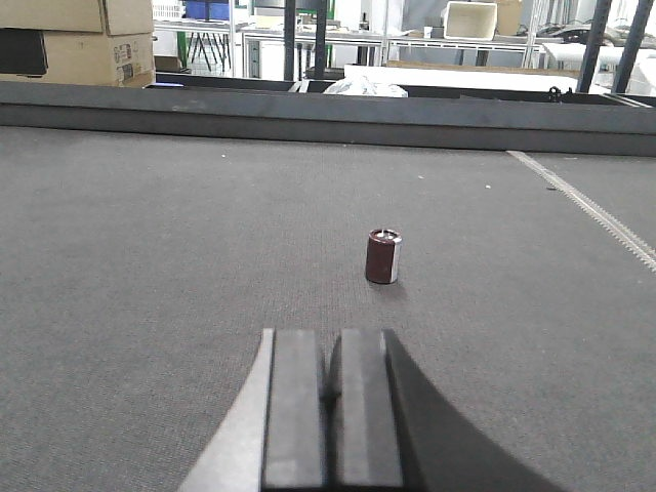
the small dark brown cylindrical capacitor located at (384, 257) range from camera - 44.6cm
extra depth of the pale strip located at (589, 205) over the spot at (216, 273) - 20.5cm
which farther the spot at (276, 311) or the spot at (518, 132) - the spot at (518, 132)
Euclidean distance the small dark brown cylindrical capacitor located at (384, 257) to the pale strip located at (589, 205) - 37.1cm
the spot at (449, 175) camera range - 76.2cm
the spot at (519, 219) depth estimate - 61.3cm
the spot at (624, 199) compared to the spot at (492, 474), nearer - the spot at (492, 474)
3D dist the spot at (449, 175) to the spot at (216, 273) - 42.6cm
